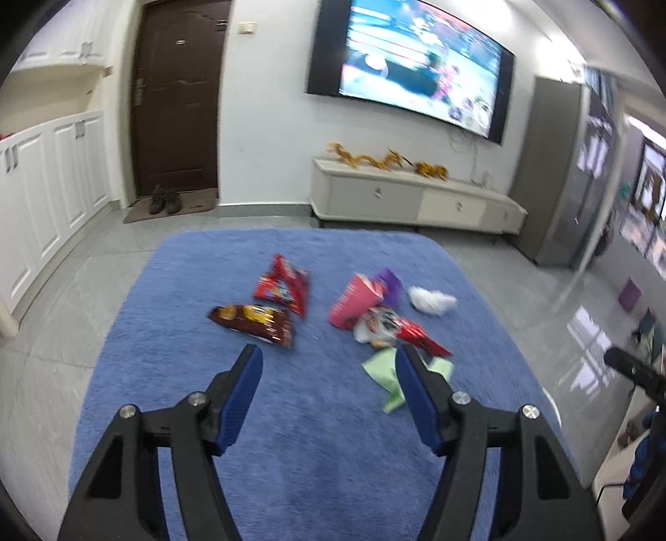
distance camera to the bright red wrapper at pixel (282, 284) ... 32 centimeters
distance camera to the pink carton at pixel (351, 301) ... 29 centimeters
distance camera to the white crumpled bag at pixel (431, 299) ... 34 centimeters
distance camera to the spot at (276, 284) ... 33 centimeters
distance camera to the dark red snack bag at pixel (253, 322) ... 27 centimeters
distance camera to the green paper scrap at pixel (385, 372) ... 26 centimeters
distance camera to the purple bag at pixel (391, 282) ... 29 centimeters
